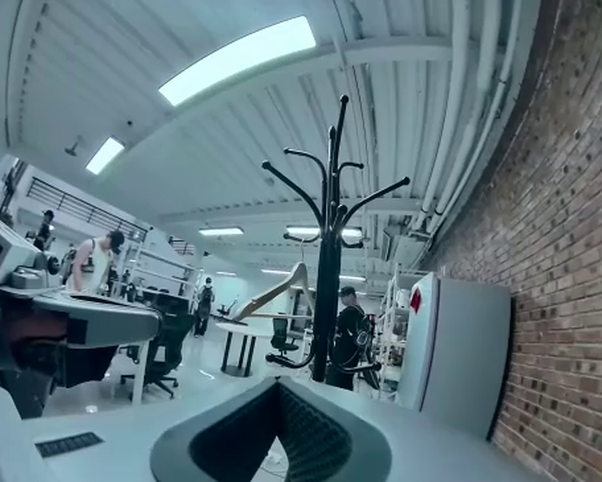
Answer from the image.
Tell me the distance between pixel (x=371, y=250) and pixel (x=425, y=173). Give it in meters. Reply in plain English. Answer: They're about 2.50 m apart.
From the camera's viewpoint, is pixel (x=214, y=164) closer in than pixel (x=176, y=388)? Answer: No.
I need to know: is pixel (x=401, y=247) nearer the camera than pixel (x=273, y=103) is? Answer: No.
